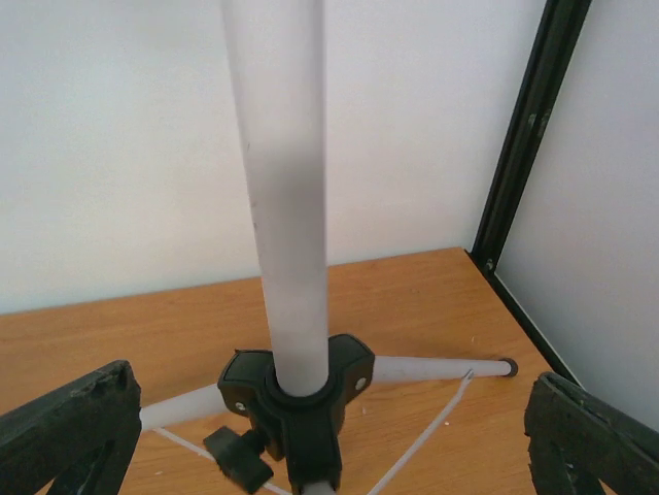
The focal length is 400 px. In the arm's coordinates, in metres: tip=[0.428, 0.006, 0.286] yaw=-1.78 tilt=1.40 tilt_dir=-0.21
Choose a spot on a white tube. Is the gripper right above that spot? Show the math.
White tube: pixel (273, 36)
Spot straight below the gripper: (332, 481)
Error right in the picture ≈ -0.012 m
Error up in the picture ≈ 0.024 m
Picture right, in the arm's axes = (cos(yaw), sin(yaw)) = (cos(-1.78), sin(-1.78)) = (-0.208, -0.978)
Picture up, in the arm's axes = (-sin(yaw), cos(yaw)) = (0.978, -0.208)
Move = error right · picture right + error up · picture up = -0.012 · (-0.208, -0.978) + 0.024 · (0.978, -0.208) = (0.026, 0.007) m
New position = tip + move = (0.428, 0.006) + (0.026, 0.007) = (0.454, 0.013) m
Distance to move = √(0.026² + 0.007²) = 0.027 m
Lined up (within 0.02 m)? 0.027 ≥ 0.02, so no
